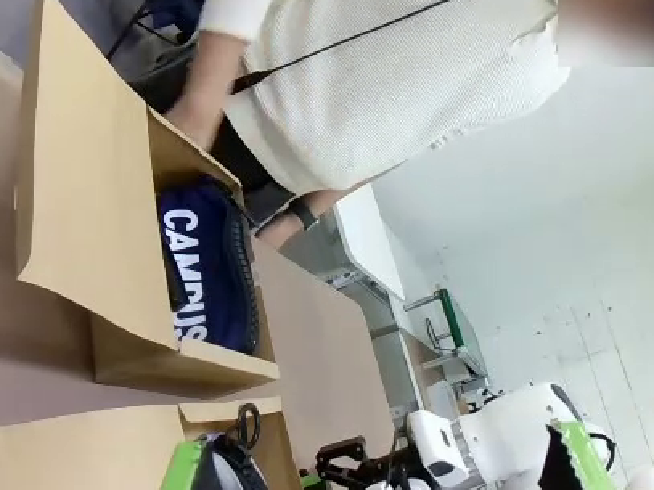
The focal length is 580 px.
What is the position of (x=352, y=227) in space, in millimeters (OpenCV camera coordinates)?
(73, -51, 1666)

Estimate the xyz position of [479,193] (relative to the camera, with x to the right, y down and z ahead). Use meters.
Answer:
(0.893, -0.311, 3.345)

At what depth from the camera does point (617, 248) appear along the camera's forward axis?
3.42m

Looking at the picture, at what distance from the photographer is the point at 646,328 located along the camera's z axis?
3.18 meters

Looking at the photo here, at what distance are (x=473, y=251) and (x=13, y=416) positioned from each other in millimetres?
3641

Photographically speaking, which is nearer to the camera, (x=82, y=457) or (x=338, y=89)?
(x=82, y=457)

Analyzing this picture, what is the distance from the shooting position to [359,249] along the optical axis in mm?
1658

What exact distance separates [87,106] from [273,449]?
367mm

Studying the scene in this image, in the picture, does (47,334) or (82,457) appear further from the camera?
(47,334)

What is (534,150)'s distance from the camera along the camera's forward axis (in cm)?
305.7

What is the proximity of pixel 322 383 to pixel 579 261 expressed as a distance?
3057 millimetres

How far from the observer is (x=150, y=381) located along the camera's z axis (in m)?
0.48

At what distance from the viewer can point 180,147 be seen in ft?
1.94

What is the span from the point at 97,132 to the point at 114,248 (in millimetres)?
82

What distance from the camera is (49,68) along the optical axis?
30.9cm

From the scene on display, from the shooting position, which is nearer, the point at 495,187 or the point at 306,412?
the point at 306,412

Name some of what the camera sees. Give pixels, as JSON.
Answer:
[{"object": "pouch", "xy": [206, 280]}]

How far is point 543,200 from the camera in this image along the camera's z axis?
3488 millimetres
